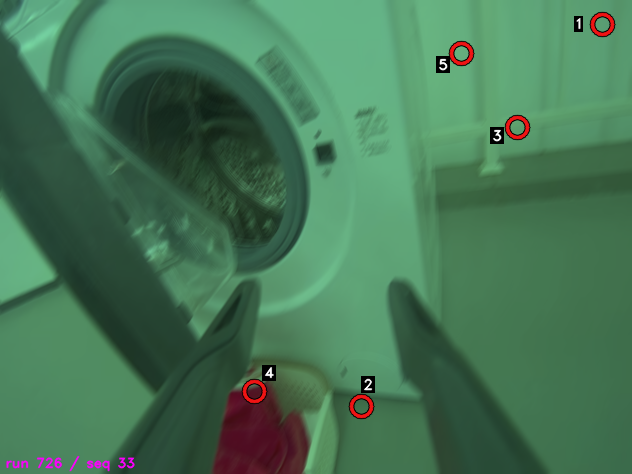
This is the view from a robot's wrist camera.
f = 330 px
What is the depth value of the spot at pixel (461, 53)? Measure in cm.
89.6 centimeters
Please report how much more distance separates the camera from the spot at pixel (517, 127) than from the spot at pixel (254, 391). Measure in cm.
47.1 centimeters
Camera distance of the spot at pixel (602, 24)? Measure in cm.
80.3 centimeters
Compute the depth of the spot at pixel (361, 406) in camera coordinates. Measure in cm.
55.0 centimeters
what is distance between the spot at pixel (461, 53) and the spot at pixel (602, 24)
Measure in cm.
34.8 centimeters
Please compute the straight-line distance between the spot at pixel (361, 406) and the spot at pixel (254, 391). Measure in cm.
18.7 centimeters
